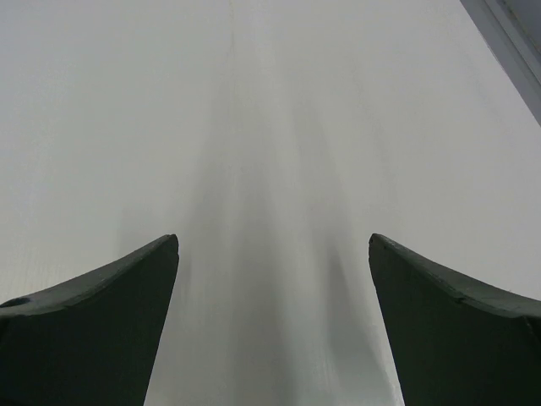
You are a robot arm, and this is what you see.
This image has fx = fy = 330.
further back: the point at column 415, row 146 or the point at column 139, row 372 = The point at column 415, row 146.
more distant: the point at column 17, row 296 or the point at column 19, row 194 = The point at column 19, row 194.
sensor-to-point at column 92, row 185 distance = 9.6 inches.
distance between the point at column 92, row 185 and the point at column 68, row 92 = 4.3 inches.
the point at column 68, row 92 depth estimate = 11.5 inches.
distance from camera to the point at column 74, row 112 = 11.0 inches.
